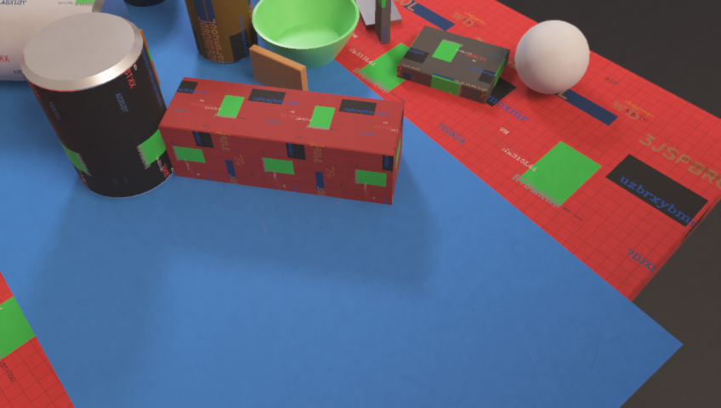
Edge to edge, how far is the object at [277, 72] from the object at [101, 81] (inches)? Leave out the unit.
3.4
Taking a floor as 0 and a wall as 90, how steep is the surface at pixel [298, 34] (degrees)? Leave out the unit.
0
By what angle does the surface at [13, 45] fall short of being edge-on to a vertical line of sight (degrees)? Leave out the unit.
25
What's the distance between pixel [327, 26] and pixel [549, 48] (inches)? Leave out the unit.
7.7
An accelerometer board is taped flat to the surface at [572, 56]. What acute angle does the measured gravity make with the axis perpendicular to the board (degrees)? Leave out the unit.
51
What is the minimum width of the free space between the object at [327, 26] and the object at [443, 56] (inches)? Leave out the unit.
1.8
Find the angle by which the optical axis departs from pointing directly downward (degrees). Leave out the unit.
38
